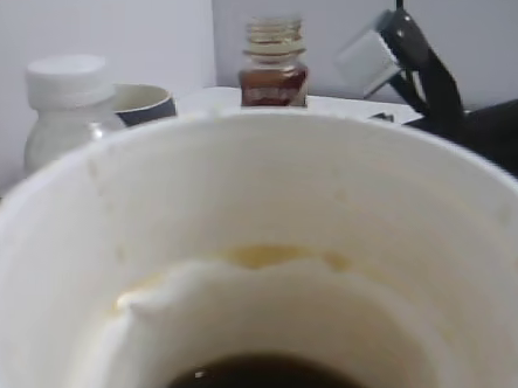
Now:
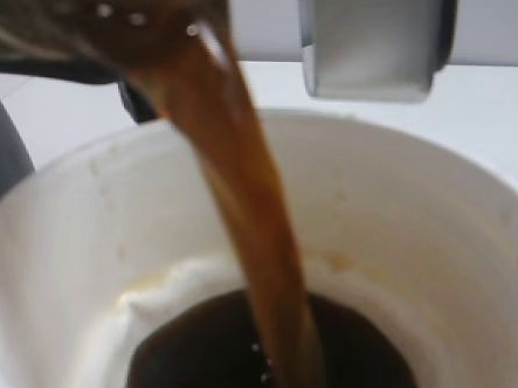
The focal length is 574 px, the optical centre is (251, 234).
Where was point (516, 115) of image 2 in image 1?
out of view
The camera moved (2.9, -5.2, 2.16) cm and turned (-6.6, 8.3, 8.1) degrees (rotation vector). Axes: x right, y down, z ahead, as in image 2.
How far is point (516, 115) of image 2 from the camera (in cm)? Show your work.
Match in image 1: out of view, so can't triangulate
Depth by eye ~ 49.6 cm
